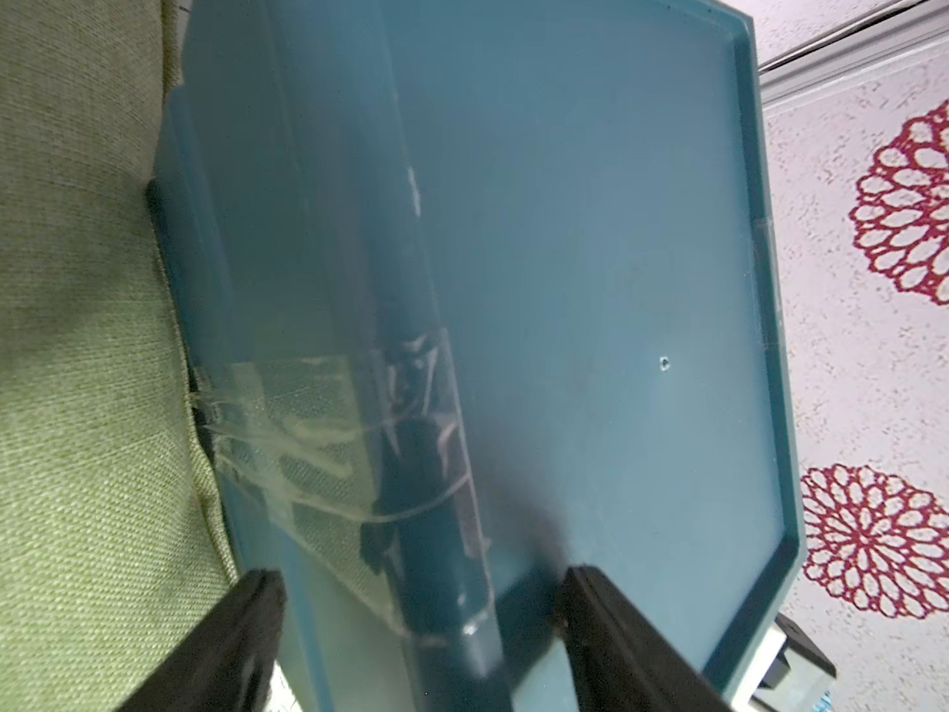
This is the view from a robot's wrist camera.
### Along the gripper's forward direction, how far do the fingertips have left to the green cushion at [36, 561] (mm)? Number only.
22

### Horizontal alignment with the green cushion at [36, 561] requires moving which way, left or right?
left

